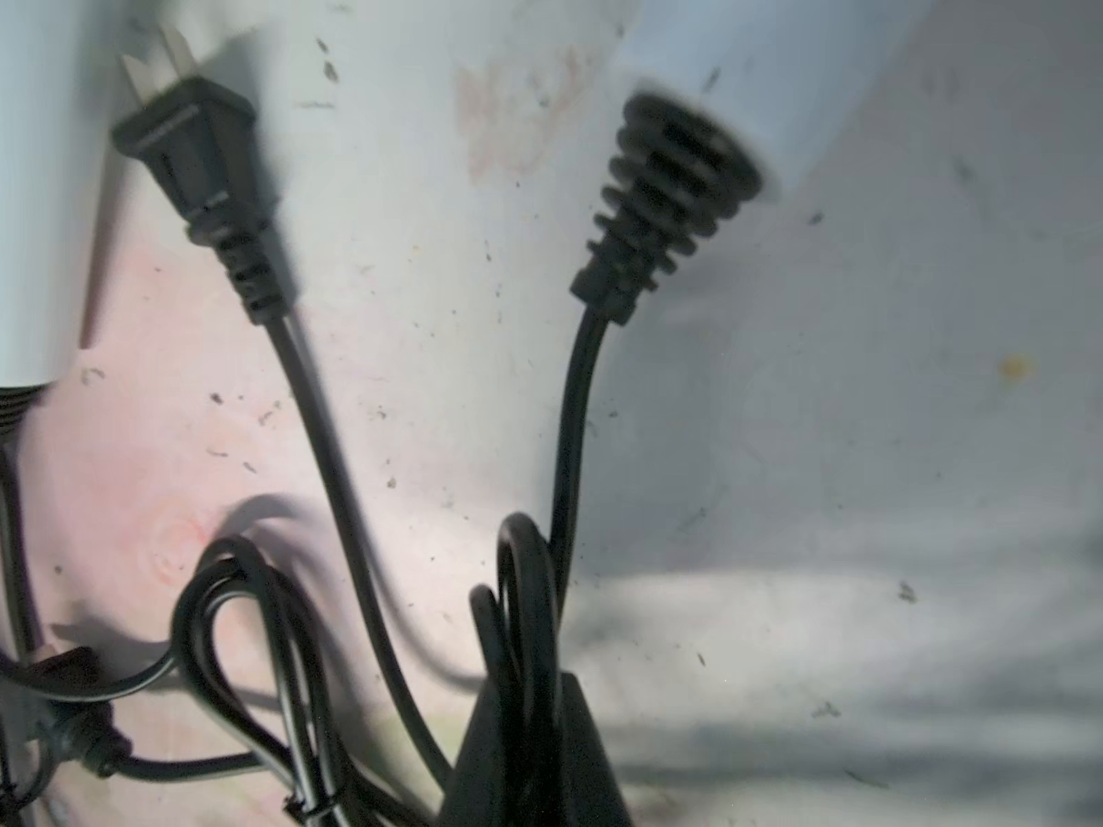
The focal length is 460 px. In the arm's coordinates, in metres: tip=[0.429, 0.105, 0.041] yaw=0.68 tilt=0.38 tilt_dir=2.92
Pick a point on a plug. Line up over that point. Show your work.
Plug: at (187, 133)
Where the gripper would land: (541, 620)
Offset right in the picture ≈ -0.074 m
Offset up in the picture ≈ 0.105 m
Picture right, in the arm's axes = (cos(yaw), sin(yaw)) = (cos(0.68), sin(0.68)) = (0.778, 0.629)
Picture up, in the arm's axes = (-sin(yaw), cos(yaw)) = (-0.629, 0.778)
Move = offset right · picture right + offset up · picture up = -0.074 · (0.778, 0.629) + 0.105 · (-0.629, 0.778) = (-0.124, 0.035) m
New position = tip + move = (0.429, 0.105) + (-0.124, 0.035) = (0.305, 0.140) m
Distance to move = √((-0.124)² + 0.035²) = 0.129 m
Lined up to begin with (within 0.02 m)? 0.129 ≥ 0.02, so no
